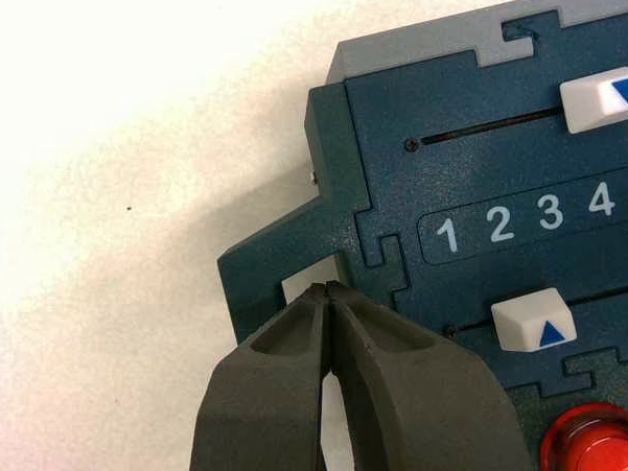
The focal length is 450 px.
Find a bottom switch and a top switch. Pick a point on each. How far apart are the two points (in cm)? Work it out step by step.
Bottom switch: pixel (533, 316), depth: about 12.7 cm
Top switch: pixel (606, 97), depth: about 12.0 cm
Offset in the image plane: about 6.3 cm
Depth offset = 12.7 - 12.0 = 0.7 cm
Total distance = sqrt(offset in the image plane^2 + depth offset^2) = sqrt(6.3^2 + 0.7^2) = 6.3 cm
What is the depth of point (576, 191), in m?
0.134
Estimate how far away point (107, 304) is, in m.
0.205
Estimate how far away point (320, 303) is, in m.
0.119
